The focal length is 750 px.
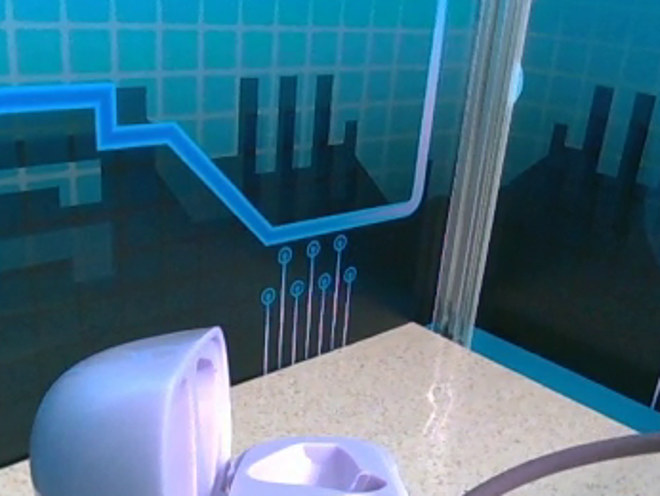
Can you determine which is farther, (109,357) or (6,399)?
(6,399)

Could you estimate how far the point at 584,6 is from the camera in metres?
0.750

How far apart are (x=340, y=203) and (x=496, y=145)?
0.671ft

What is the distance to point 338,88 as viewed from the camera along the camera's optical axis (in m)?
0.708

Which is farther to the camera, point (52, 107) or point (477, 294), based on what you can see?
point (477, 294)

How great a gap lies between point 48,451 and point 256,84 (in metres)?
0.605

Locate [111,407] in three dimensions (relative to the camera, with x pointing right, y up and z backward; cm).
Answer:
(-1.8, -1.3, -6.0)

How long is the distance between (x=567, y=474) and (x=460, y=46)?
0.448 metres

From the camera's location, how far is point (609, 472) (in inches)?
25.26

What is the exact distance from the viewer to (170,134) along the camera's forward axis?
0.601 meters

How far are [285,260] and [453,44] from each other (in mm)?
292

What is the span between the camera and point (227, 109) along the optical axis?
2.071 feet

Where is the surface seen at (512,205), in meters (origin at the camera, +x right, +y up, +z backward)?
(0.207, 0.048, -0.854)

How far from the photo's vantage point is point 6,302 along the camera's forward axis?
0.545 meters

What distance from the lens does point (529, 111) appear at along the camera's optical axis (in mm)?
816

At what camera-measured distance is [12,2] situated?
492 mm

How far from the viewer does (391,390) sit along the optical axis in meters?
0.746

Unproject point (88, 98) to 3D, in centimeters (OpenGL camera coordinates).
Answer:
(-17.7, 10.9, -54.5)

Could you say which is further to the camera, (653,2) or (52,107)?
(653,2)

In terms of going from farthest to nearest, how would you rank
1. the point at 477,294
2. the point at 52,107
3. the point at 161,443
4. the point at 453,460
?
the point at 477,294
the point at 453,460
the point at 52,107
the point at 161,443

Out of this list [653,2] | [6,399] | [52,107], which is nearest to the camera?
[52,107]

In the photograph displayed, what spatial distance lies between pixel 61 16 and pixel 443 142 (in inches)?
17.63

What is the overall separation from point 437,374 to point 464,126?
0.280 metres
